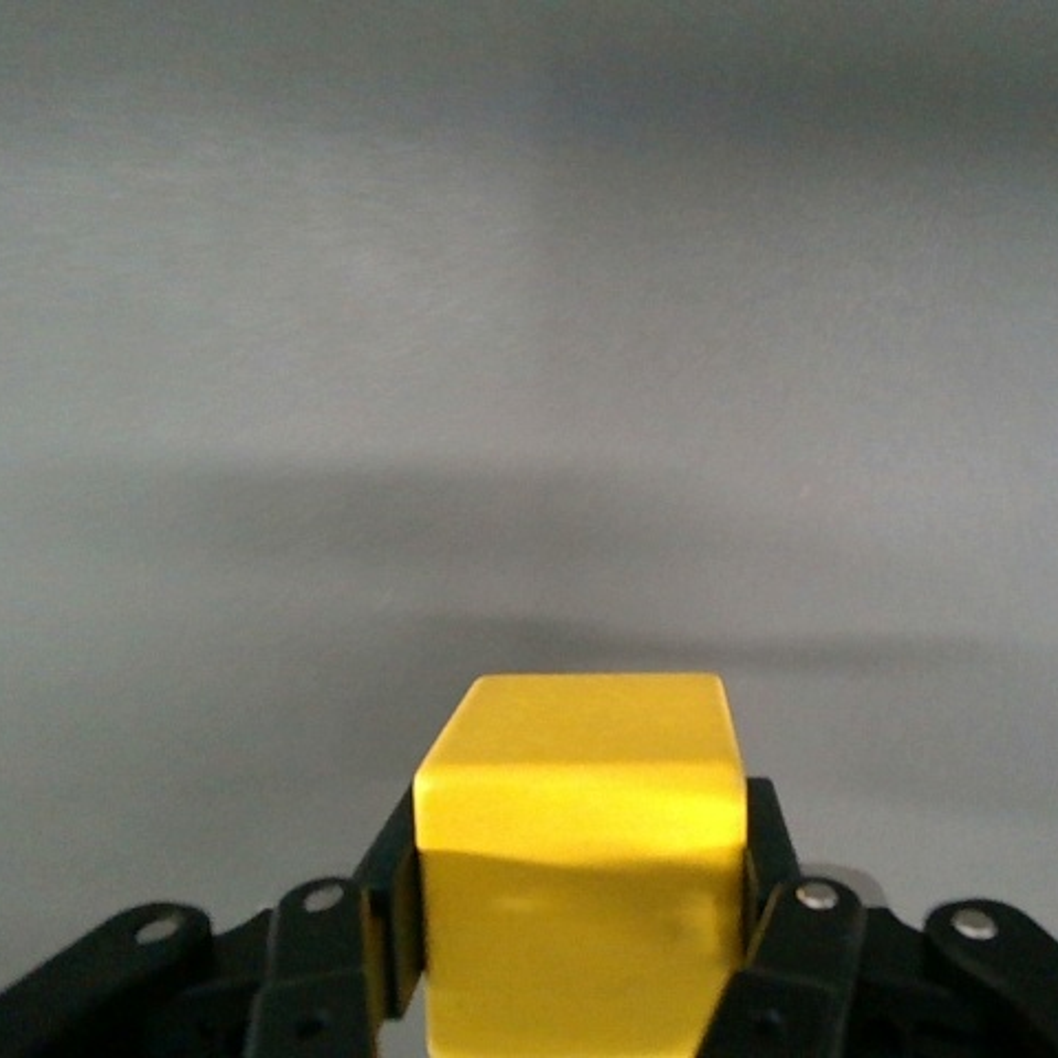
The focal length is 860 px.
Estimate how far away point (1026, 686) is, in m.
0.275
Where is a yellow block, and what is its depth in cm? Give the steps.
Pixel: (576, 799)
Opposite edges: (422, 866), (741, 866)
Size in the image = 741 − 422 = 319 px
True size ≈ 4.6 cm
Depth = focal length × true size / size in the image = 860 × 4.6 / 319 = 12.4 cm
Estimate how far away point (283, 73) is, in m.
0.249
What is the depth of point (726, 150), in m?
0.247
